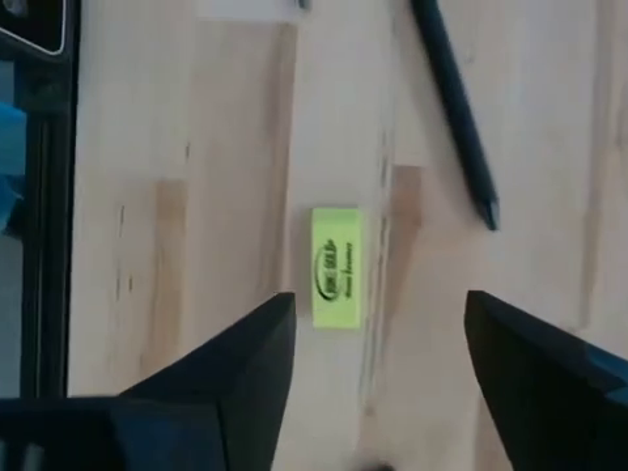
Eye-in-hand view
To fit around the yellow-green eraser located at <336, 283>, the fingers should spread 2.0 cm.
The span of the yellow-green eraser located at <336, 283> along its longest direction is 5.1 cm.
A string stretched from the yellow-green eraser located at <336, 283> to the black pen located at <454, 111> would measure 8.5 cm.
